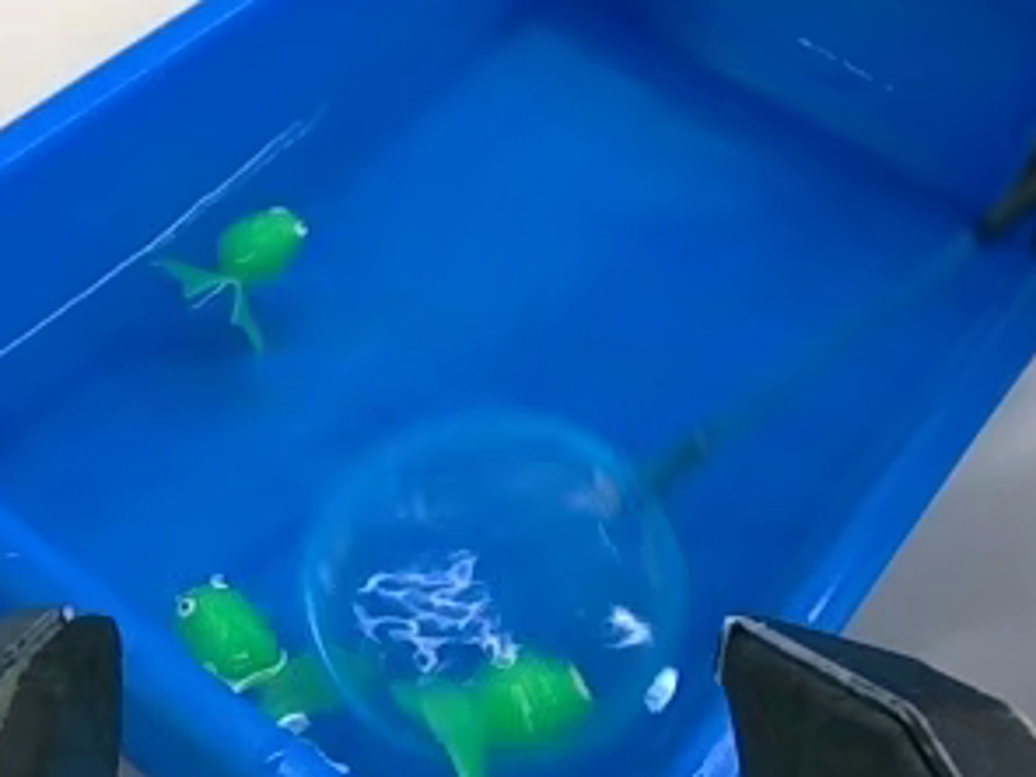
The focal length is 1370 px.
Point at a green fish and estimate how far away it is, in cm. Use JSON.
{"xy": [260, 243], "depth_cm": 30.1}
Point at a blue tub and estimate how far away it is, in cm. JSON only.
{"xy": [624, 103], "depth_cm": 34.4}
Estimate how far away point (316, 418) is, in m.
0.283
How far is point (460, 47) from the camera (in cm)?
34.0
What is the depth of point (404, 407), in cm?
28.5
